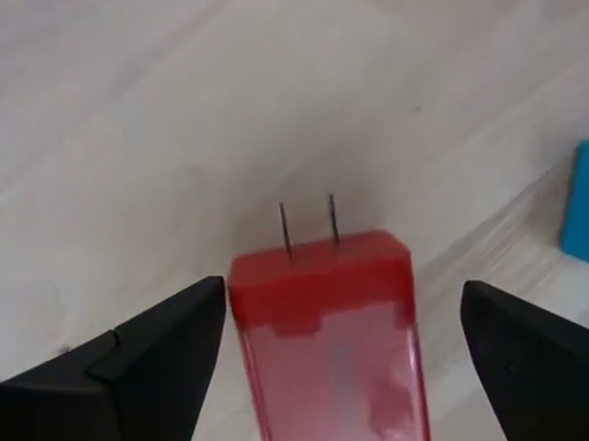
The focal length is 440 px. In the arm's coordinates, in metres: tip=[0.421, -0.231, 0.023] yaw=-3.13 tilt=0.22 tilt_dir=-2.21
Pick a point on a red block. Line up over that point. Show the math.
Red block: at (329, 345)
Spot straight below the gripper: (341, 296)
Gap right in the image ≈ -0.003 m
Gap up in the image ≈ -0.012 m
Image right, in the arm's axes = (cos(yaw), sin(yaw)) = (cos(-3.13), sin(-3.13)) = (-1.000, -0.012)
Image up, in the arm's axes = (-sin(yaw), cos(yaw)) = (0.012, -1.000)
Move = gap right × image right + gap up × image up = -0.003 × (-1.000, -0.012) + (-0.012) × (0.012, -1.000) = (0.003, 0.012) m
Target = tip + move = (0.421, -0.231) + (0.003, 0.012) = (0.424, -0.219) m
Distance to move = √(0.003² + 0.012²) = 0.012 m
Lined up to begin with (within 0.02 m)? 0.012 < 0.02, so yes
